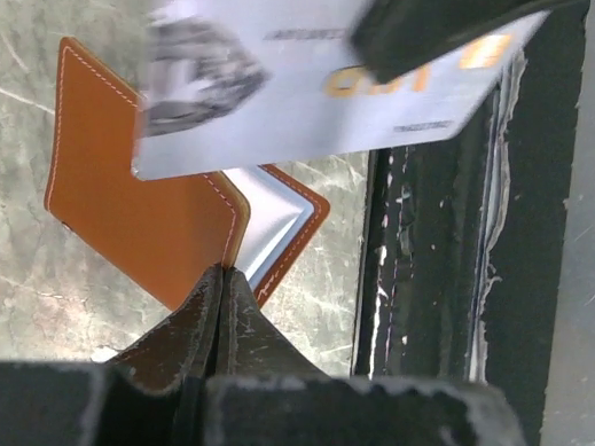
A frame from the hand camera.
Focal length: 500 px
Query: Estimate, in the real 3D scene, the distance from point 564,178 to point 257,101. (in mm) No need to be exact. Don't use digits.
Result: Two hundred sixty-seven millimetres.
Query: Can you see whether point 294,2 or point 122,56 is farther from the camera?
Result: Point 122,56.
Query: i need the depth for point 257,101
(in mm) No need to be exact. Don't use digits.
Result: Ninety millimetres.
